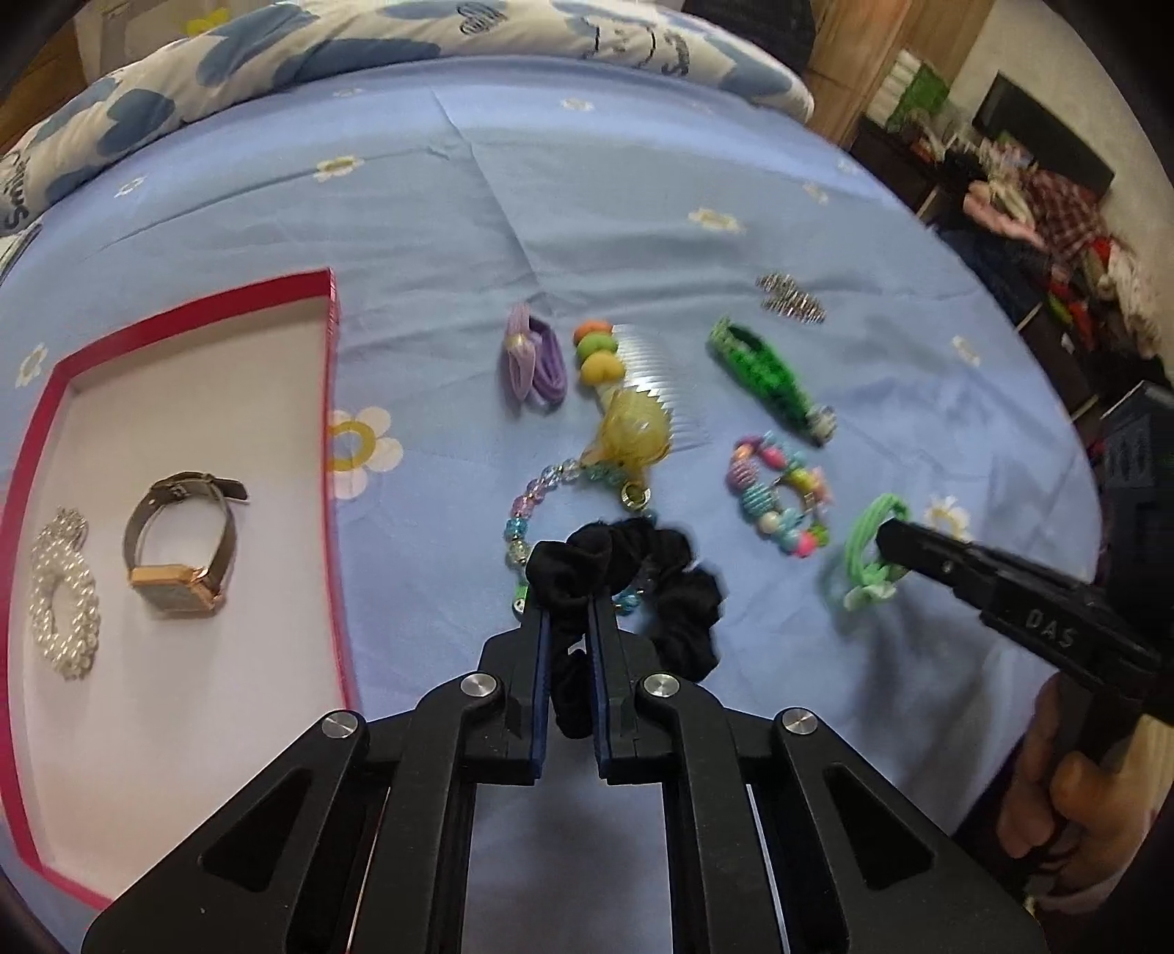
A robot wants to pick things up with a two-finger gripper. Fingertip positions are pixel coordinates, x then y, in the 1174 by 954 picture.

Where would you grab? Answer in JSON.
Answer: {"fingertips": [[733, 397], [794, 365]]}

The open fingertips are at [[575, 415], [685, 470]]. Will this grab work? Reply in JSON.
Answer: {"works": true}

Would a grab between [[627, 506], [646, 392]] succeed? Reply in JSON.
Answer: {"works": true}

